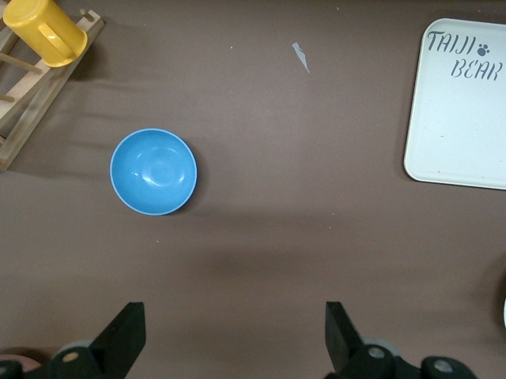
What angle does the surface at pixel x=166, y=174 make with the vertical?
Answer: 88 deg
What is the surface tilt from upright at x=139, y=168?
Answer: 59 deg
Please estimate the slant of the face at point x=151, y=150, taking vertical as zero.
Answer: 59 deg
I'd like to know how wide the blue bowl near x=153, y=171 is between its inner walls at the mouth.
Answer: 12.3 centimetres
